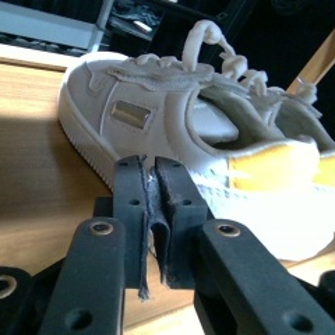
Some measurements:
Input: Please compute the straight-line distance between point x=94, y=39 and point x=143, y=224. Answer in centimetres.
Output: 197.6
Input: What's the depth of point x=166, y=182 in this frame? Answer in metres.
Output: 0.087
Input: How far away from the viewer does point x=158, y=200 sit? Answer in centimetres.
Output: 8.6
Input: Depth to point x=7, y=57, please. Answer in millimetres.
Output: 196
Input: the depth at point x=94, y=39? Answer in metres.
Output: 1.824
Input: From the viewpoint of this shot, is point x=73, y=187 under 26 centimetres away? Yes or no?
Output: Yes
